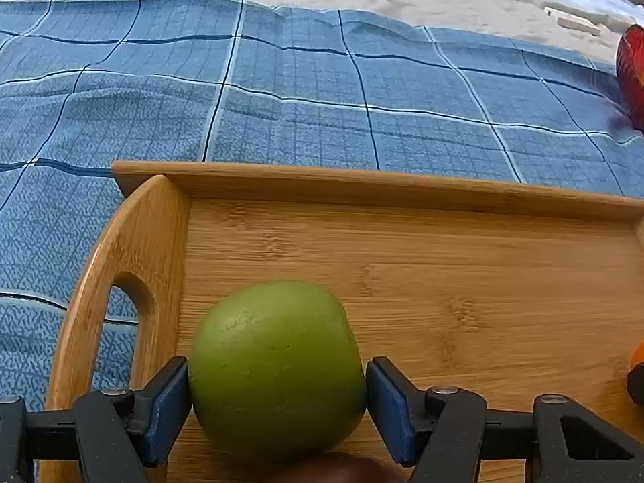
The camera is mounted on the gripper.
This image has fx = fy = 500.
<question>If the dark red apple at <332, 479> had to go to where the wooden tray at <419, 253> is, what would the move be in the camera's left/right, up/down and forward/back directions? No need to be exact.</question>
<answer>6 cm right; 6 cm up; 13 cm forward.</answer>
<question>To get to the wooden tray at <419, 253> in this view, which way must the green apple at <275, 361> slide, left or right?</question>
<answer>Right.</answer>
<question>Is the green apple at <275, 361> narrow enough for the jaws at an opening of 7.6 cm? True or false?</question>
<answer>True.</answer>
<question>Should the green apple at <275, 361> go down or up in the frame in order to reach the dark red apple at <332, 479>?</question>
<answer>Down.</answer>
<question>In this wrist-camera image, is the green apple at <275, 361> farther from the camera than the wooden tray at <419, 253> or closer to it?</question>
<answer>Closer.</answer>
